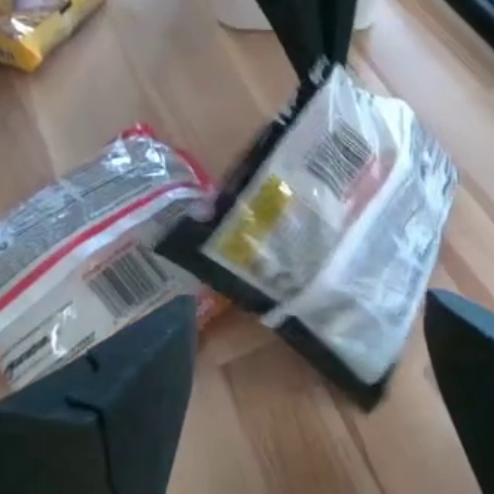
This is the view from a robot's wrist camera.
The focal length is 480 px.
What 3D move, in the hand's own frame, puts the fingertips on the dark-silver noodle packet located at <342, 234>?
Go 2.1 cm right, 2.2 cm down and 10.2 cm forward.
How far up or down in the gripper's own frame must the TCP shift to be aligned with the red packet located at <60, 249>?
The up/down move of the end effector in its own frame that lines it up with the red packet located at <60, 249> is 3.1 cm down.
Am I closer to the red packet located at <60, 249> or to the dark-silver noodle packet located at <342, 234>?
The dark-silver noodle packet — that one's closer.
